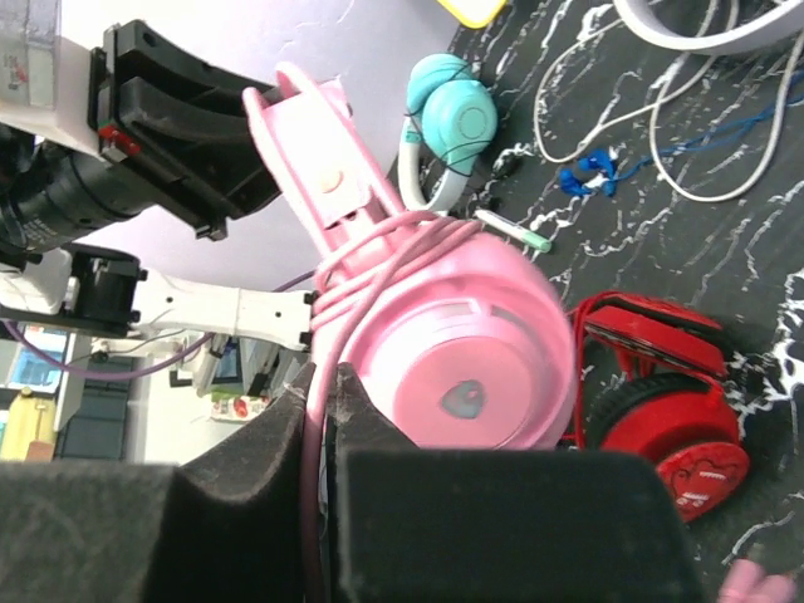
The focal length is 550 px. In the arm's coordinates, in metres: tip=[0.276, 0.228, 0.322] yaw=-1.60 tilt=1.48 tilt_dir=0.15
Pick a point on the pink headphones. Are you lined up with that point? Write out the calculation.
Pink headphones: at (460, 352)
Going straight down, the gripper lands: right of the image
Offset right in the image ≈ -0.012 m
Offset up in the image ≈ 0.020 m
Image right, in the arm's axes = (cos(yaw), sin(yaw)) = (cos(-1.60), sin(-1.60)) = (-0.029, -1.000)
Image up, in the arm's axes = (-sin(yaw), cos(yaw)) = (1.000, -0.029)
Move = offset right · image right + offset up · image up = -0.012 · (-0.029, -1.000) + 0.020 · (1.000, -0.029) = (0.020, 0.011) m
Target = tip + move = (0.276, 0.228) + (0.020, 0.011) = (0.296, 0.239) m
Length of the move = √(0.020² + 0.011²) = 0.023 m
Lined up (within 0.02 m)? 0.023 ≥ 0.02, so no
